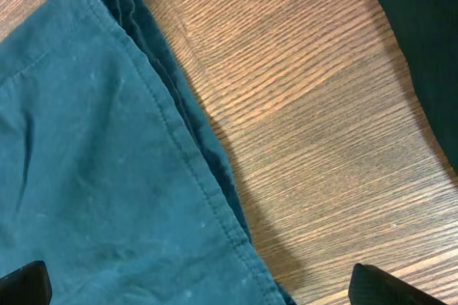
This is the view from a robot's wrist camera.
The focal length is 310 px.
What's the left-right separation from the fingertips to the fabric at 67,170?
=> Something like 104 millimetres to the left.
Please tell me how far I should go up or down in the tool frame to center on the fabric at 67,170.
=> Move 30 millimetres down.
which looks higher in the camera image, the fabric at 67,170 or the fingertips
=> The fabric at 67,170 is higher in the camera image.
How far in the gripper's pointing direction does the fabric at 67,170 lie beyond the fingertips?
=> Roughly 136 millimetres.
